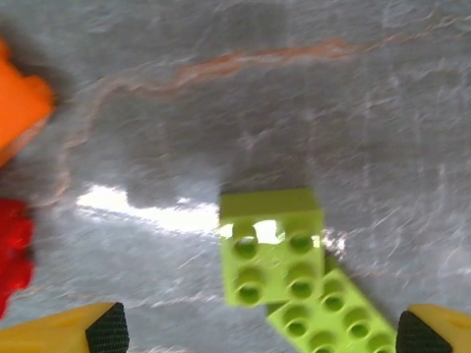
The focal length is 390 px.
Prompt: Verify: width of the lime green brick located at <271, 249> > 4 centimeters?
(a) No
(b) Yes
Response: (a)

Prompt: Range to the lime green brick located at <271, 249>?
(a) 7.9 centimeters
(b) 11.7 centimeters
Response: (b)

